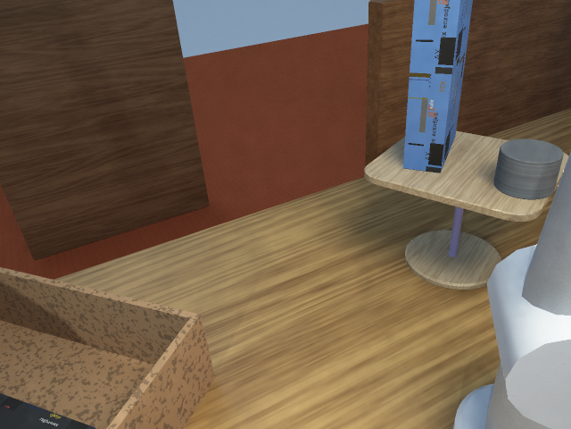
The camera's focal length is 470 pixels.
<question>How much is the distance from the cylinder at (527,168) to the point at (32,196)? (in m)</question>
<answer>1.710 m</answer>
<question>Looking at this photo, is the point at (528,281) farther from the camera than the point at (70,383)? Yes or no?</question>
<answer>no</answer>
<question>dist the point at (438,54) to the point at (528,281)? (in m)</question>
<answer>0.225 m</answer>
<question>Which is more close to camera, the point at (32,196) or the cylinder at (527,168)?</question>
<answer>the cylinder at (527,168)</answer>
<question>How far off is the point at (453,134) from whoever took this picture? (in m)</question>
<answer>0.496 m</answer>
<question>Is the point at (152,273) more than 1.2 m from where the picture was taken? Yes or no?</question>
<answer>no</answer>
<question>Please estimate how far the point at (70,383) lies from the point at (152,273). (in m)</question>
<answer>0.159 m</answer>
<question>Along the camera's optical axis, how much farther is the point at (284,126) than the point at (438,54)? (in m)</question>
<answer>2.418 m</answer>
